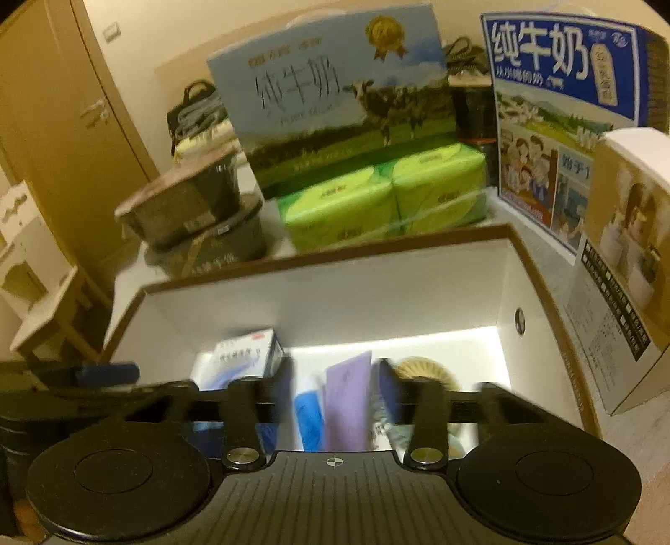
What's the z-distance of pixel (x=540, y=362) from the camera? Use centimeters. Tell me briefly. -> The camera is separated from pixel (x=540, y=362) by 16 cm.
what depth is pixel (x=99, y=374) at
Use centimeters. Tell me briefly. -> From where the picture was taken, pixel (x=99, y=374) is about 18 cm away.
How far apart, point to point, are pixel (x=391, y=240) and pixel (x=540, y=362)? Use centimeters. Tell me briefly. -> Between pixel (x=391, y=240) and pixel (x=540, y=362), the distance is 13 cm.
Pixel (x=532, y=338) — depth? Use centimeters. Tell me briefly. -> Pixel (x=532, y=338) sits 18 cm from the camera.
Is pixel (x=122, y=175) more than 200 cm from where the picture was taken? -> nope
